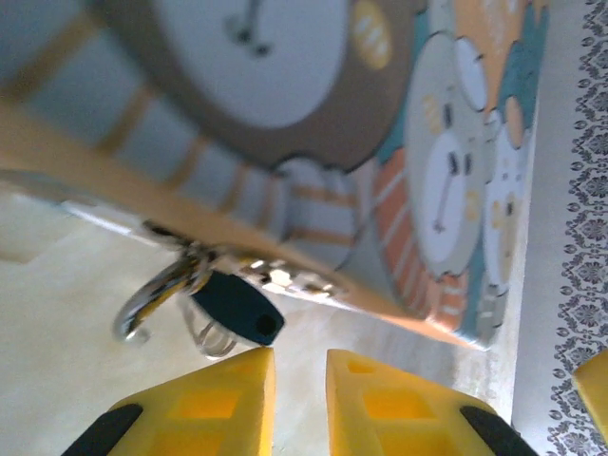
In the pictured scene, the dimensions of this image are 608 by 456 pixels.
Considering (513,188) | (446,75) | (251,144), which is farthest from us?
(513,188)

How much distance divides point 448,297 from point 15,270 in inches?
3.52

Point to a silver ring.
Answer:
(152, 296)

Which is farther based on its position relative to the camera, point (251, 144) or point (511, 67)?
point (511, 67)

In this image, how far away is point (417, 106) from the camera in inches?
2.17

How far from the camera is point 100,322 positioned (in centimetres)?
9.3

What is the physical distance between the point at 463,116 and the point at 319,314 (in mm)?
111

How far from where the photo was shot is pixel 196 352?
115 millimetres

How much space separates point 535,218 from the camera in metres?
0.555

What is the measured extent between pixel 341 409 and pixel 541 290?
59.9 cm

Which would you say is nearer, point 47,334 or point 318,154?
point 318,154

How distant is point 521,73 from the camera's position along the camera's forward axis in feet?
0.336

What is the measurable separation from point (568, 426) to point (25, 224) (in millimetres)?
680

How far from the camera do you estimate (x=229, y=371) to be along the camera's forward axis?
77mm

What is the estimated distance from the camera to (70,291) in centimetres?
8.8

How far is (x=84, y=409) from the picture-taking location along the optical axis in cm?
9.1

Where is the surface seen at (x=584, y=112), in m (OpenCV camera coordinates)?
(0.410, -0.169, 0.527)

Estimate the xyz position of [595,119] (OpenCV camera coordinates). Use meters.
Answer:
(0.419, -0.158, 0.520)
